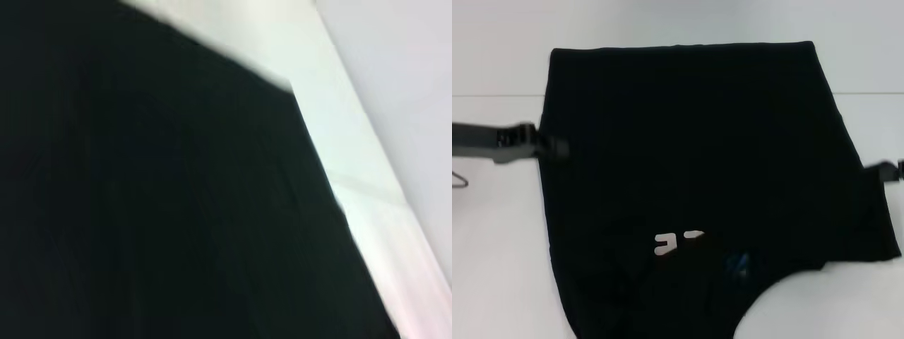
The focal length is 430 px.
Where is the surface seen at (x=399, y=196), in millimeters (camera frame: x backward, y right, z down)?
(-847, 347, 48)

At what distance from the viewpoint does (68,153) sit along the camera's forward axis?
301 millimetres

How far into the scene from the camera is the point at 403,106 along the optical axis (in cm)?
90.7

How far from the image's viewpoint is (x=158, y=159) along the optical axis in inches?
14.48

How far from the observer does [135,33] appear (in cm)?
43.0

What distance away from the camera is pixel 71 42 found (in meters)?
0.357

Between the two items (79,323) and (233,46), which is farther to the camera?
(233,46)

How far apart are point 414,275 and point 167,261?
52.2cm

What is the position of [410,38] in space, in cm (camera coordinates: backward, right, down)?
(-90.2, 39.1, -27.7)

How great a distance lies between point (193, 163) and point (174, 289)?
5.02 inches

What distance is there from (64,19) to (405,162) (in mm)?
747

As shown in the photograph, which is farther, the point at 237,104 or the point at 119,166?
the point at 237,104

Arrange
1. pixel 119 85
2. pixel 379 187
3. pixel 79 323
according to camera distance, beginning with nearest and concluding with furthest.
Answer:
1. pixel 79 323
2. pixel 119 85
3. pixel 379 187

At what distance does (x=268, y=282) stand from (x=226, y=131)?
169mm

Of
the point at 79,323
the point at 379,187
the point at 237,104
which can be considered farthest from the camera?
the point at 379,187

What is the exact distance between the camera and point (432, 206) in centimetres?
85.6

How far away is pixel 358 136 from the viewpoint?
32.54 inches

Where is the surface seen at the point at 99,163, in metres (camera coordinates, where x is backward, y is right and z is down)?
(-0.318, -0.089, -0.006)

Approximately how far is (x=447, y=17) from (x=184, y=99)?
0.679 m

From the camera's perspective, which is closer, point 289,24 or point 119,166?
point 119,166

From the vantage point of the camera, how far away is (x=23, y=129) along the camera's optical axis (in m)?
0.284

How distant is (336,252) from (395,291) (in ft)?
0.505

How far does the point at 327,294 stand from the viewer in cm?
46.2
